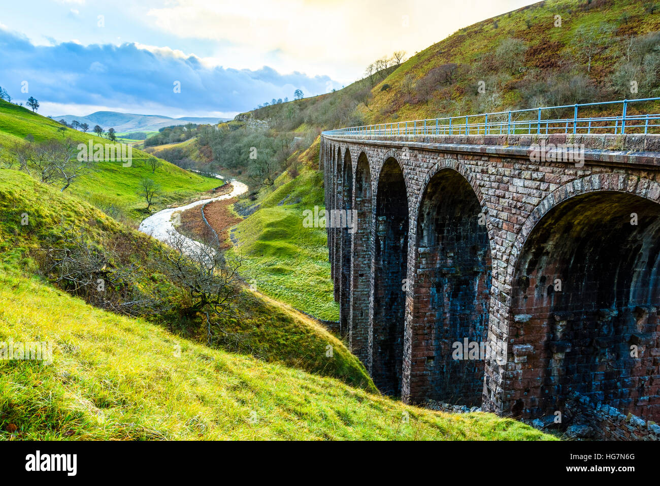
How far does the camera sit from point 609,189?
6.82 m

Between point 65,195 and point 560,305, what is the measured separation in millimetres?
22001

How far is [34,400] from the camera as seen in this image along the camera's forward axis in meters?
4.57

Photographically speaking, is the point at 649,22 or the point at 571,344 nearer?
the point at 571,344

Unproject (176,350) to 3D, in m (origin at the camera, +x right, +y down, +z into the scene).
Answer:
(-4.17, 2.91, 10.05)

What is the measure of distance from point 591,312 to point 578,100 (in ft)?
106

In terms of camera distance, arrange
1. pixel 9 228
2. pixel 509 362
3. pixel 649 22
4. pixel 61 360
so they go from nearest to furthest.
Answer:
pixel 61 360, pixel 509 362, pixel 9 228, pixel 649 22

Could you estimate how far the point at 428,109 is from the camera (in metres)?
59.1

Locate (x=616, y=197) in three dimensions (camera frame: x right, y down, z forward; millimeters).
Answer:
(6020, -949, 7762)

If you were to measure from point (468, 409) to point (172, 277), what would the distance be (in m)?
13.5

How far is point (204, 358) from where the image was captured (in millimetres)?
10414

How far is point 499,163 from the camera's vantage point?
9.81 meters

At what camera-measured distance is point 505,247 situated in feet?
31.8

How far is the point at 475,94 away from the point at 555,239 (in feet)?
164

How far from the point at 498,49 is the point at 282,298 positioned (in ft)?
169

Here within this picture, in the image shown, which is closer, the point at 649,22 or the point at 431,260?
the point at 431,260

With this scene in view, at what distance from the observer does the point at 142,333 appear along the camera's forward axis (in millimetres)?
10773

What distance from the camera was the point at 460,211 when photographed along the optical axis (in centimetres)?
1509

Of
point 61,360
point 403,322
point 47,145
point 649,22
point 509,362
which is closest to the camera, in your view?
point 61,360

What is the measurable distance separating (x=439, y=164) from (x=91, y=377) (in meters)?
11.5

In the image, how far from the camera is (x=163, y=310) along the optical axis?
544 inches

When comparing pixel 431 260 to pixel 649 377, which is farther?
pixel 431 260

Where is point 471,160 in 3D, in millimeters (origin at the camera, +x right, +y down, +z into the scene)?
(4206, -2438, 10953)
